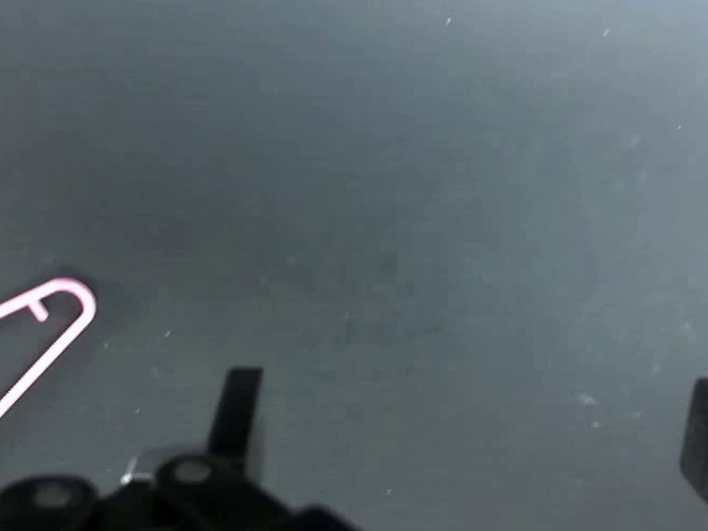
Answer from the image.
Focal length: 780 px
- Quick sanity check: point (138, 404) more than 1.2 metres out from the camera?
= nope
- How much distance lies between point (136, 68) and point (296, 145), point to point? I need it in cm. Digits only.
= 10.9
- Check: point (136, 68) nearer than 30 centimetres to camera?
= nope
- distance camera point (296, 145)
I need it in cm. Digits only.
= 51.0
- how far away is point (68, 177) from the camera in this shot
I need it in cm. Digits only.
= 50.7
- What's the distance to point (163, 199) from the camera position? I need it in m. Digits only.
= 0.516
